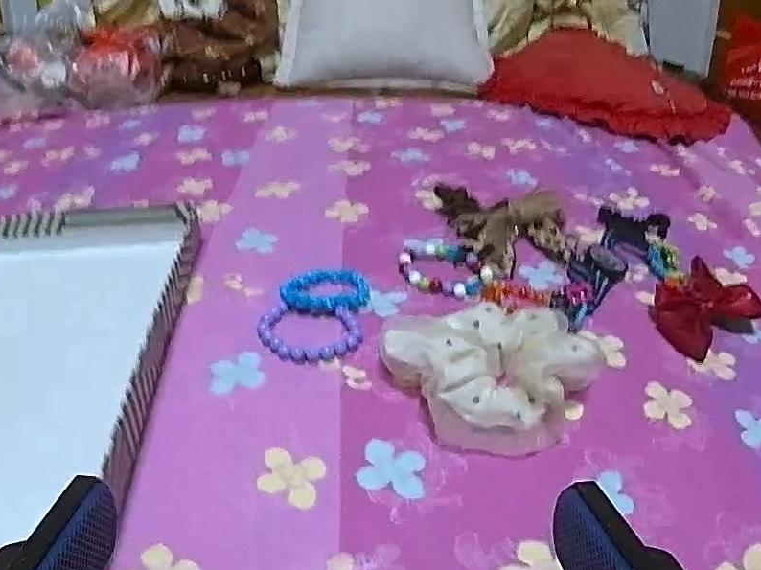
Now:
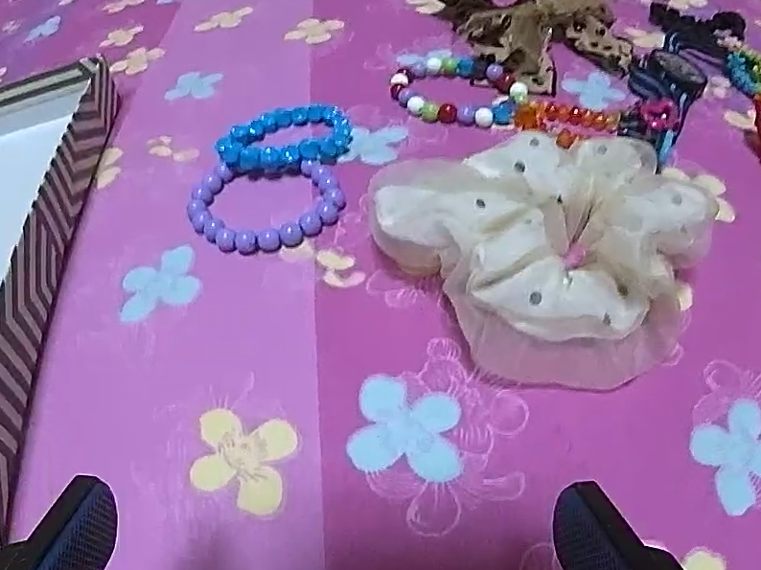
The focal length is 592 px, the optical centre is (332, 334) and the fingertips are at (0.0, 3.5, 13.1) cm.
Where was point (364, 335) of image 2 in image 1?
[370, 416]
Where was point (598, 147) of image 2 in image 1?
[530, 315]
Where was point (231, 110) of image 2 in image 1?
[285, 264]
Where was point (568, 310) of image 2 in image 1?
[495, 409]
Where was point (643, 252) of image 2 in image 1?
[543, 375]
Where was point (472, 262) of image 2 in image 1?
[440, 376]
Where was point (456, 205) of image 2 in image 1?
[434, 343]
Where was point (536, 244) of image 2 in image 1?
[479, 369]
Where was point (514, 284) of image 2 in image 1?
[463, 390]
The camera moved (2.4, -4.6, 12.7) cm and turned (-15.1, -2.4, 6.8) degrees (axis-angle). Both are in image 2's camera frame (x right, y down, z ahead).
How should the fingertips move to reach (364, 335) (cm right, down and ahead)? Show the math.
Match in image 1: (370, 416)
Lens distortion: small
With the camera's turn undone = (370, 416) rotated by (15.1, 2.4, -6.8) degrees = (395, 253)
Parallax in y = 253 − 335 = -82 px
Pixels from centre = 253 − 334 = -81 px
Depth = (focal length × move down − pixels from centre × move ahead) / parallax = (592 × (-4.6) − (-81) × 12.7) / (-82) = (-2723.2 − (-1028.7)) / (-82) = -1694.5 / (-82) = 20.7 cm
Right of the camera = (x − centre x) × depth / focal length = (364 − 332) × 20.7 / 592 = 1.1 cm
Down from the camera = (y − centre y) × depth / focal length = (335 − 334) × 20.7 / 592 = 0.0 cm
Offset = (right, down, depth) − fingertips = (1.1, 0.0, 20.7) − (0.0, 3.5, 13.1) = (1.1, -3.5, 7.6) cm
Between the fingers? no
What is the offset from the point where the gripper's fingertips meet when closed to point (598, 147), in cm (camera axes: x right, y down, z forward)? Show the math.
Match in image 1: (530, 315)
Lens distortion: too large to triangulate
Depth by eye ≈ 22.0 cm
Right of the camera ≈ 11.1 cm
Down from the camera ≈ -7.8 cm
Offset = (right, down, depth) − fingertips = (11.1, -7.8, 22.0) − (0.0, 3.5, 13.1) = (11.1, -11.3, 8.9) cm
Between the fingers? no
